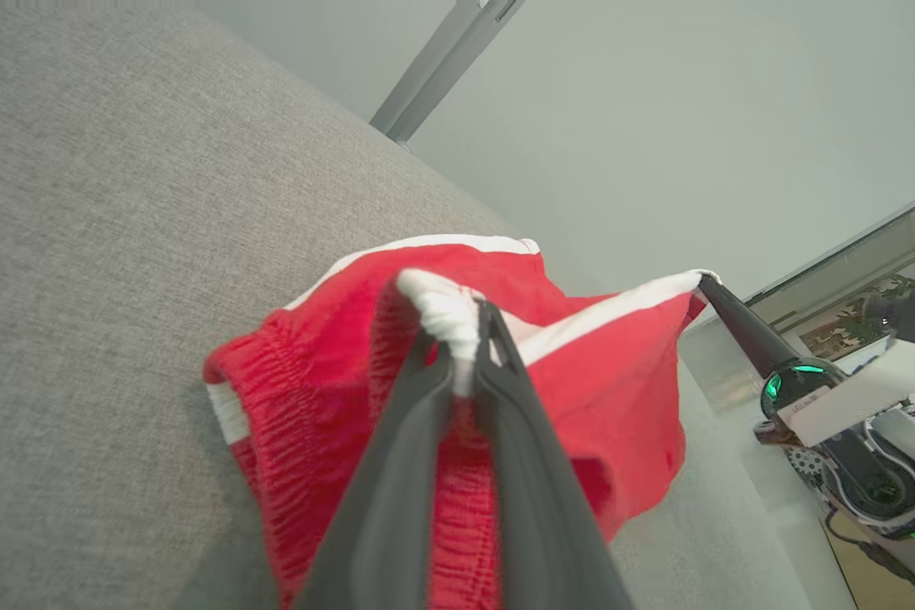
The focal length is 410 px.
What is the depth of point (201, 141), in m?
0.187
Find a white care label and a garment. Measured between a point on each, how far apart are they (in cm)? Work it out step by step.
White care label: pixel (817, 395), depth ≈ 22.5 cm
Garment: pixel (301, 375), depth ≈ 13.9 cm
Offset across the image ≈ 25.9 cm
Depth offset = 22.5 − 13.9 = 8.6 cm
Distance = √(offset across the image² + depth offset²) = √(25.9² + 8.6²) = 27.3 cm
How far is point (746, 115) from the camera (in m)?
0.698
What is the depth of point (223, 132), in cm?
20.0
